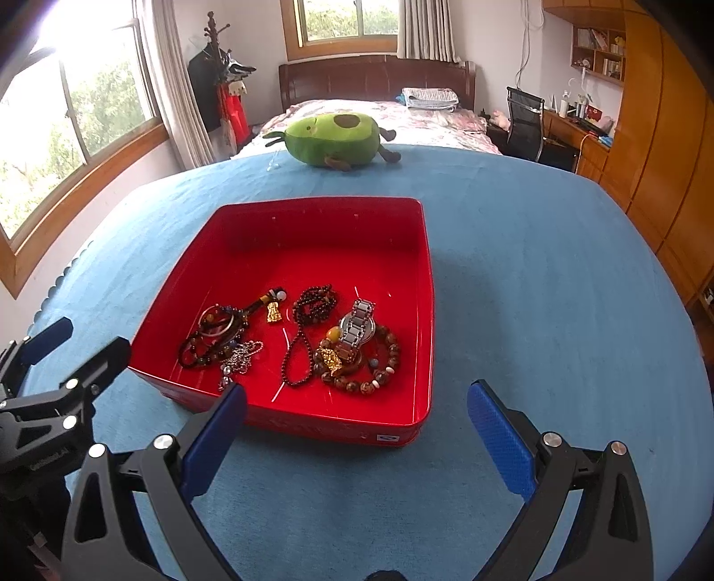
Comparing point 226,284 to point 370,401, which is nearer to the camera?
point 370,401

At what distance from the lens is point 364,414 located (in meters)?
0.209

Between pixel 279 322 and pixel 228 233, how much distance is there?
15.3 centimetres

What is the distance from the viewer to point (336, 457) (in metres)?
0.189

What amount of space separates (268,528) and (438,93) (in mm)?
2523

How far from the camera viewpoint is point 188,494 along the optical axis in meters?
0.052

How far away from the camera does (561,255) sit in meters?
0.303

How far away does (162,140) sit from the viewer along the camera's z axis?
50.58 inches

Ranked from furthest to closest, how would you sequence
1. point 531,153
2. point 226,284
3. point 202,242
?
point 531,153
point 226,284
point 202,242

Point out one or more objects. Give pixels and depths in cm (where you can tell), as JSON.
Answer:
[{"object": "brown bead bracelet", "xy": [384, 358]}, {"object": "green avocado plush toy", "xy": [335, 139], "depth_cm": 42.4}, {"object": "silver watch", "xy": [357, 322], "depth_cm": 23.6}, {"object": "dark bead necklace", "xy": [308, 322]}, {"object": "red tray", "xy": [313, 215], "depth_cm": 30.7}]

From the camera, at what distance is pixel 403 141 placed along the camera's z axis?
1396 mm

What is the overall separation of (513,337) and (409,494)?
17.5 cm

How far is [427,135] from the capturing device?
4.849ft

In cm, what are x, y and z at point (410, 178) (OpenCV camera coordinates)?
(9.4, -22.1, 43.6)

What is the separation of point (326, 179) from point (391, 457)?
1.435ft

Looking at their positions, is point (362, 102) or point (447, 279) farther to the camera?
point (362, 102)

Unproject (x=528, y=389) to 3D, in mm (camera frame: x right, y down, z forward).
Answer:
(156, 76, 205)

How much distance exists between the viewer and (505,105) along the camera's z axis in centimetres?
183.9
